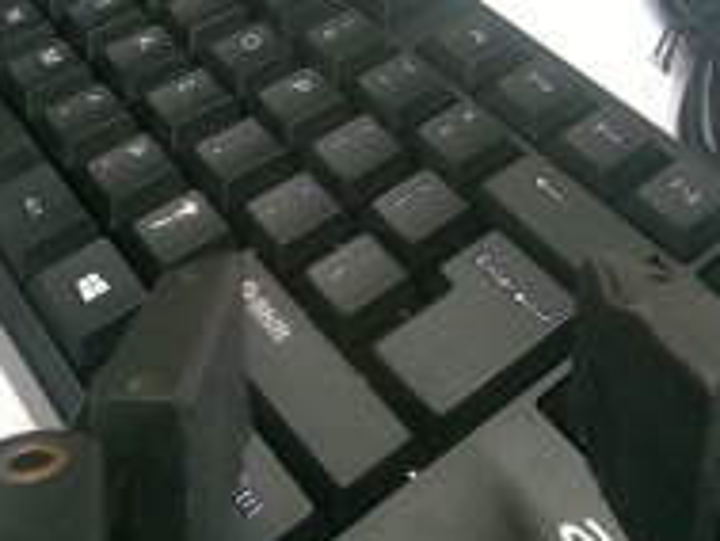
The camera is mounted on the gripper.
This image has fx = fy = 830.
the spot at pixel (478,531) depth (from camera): 12cm
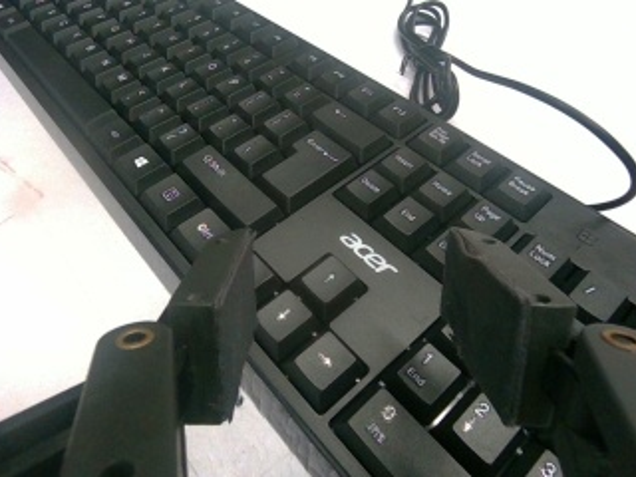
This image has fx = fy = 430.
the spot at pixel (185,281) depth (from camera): 8cm
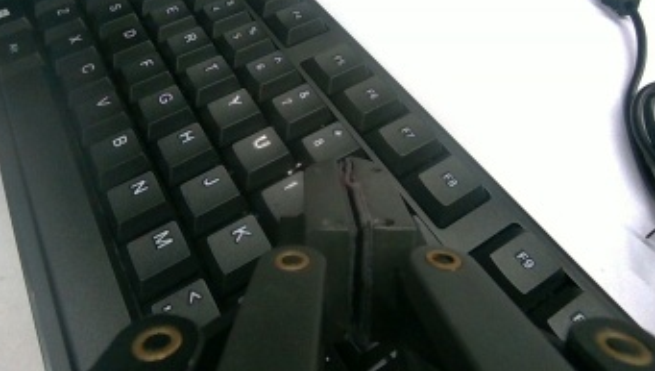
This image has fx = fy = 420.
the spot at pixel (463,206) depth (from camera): 12cm
